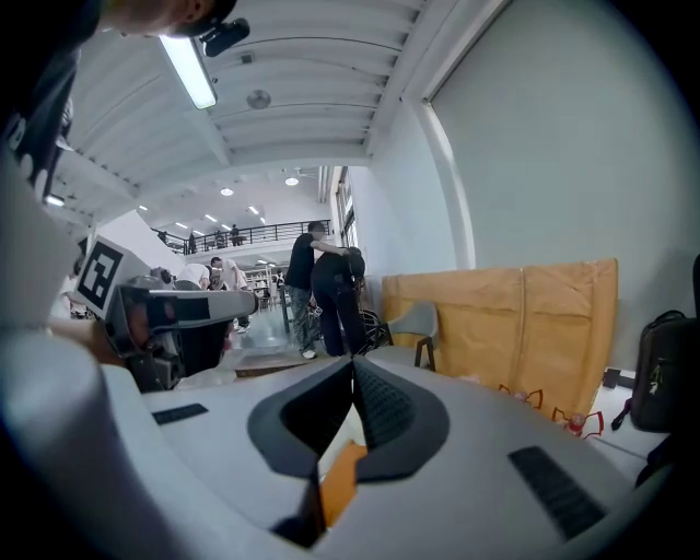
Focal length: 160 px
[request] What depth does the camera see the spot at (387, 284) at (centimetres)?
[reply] 199.6
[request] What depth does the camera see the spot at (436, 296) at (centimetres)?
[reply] 115.7
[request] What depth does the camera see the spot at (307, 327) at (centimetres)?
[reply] 185.8
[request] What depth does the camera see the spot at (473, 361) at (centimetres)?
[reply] 82.8
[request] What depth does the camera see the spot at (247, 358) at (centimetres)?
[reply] 176.6
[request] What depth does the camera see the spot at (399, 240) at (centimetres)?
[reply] 171.7
